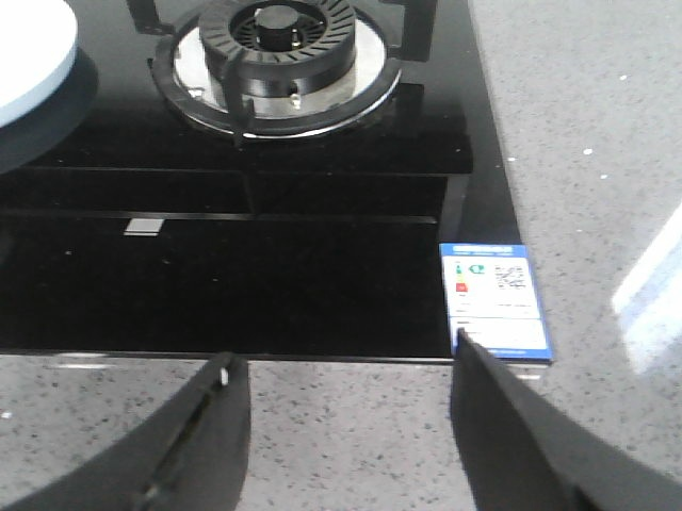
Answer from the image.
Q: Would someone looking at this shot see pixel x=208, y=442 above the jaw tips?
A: no
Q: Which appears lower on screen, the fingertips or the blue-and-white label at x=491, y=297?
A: the fingertips
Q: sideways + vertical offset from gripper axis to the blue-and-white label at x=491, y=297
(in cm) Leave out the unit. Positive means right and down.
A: (+7.4, +4.8)
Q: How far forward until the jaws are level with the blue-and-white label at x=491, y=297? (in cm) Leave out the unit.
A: 14.2
